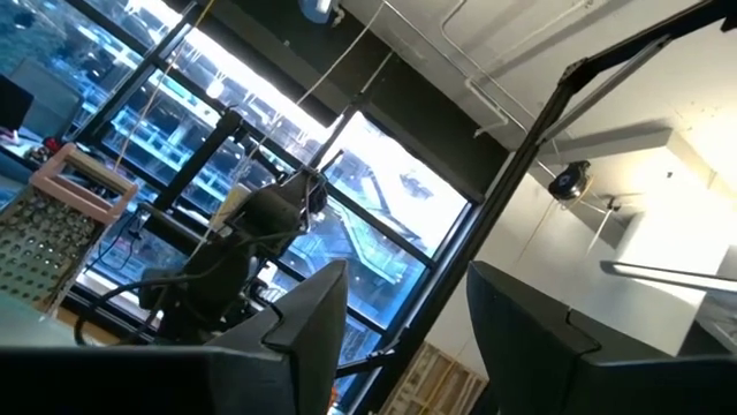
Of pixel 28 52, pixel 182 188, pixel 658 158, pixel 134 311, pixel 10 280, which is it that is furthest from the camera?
pixel 28 52

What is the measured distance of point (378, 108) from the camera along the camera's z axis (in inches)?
143.04

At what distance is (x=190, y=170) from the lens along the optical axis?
3.940ft

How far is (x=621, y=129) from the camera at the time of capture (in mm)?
2693

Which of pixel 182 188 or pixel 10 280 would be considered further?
pixel 182 188

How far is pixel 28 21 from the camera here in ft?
10.11

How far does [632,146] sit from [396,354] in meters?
2.64

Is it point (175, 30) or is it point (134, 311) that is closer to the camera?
point (134, 311)

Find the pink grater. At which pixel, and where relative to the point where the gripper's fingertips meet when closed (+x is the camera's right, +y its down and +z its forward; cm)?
(52, 235), offset (-46.1, 1.5, 41.0)

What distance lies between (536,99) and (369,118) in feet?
4.91

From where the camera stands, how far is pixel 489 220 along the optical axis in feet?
2.73

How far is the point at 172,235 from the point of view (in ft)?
3.76

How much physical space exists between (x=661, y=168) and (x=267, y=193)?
297.3 centimetres

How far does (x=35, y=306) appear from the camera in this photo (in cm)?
52.0

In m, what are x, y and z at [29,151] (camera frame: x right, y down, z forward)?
(-1.589, -0.277, 1.713)

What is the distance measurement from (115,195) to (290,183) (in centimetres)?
27.5

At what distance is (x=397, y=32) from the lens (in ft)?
11.29

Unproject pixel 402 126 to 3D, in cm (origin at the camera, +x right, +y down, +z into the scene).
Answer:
(30.2, -83.7, 367.8)
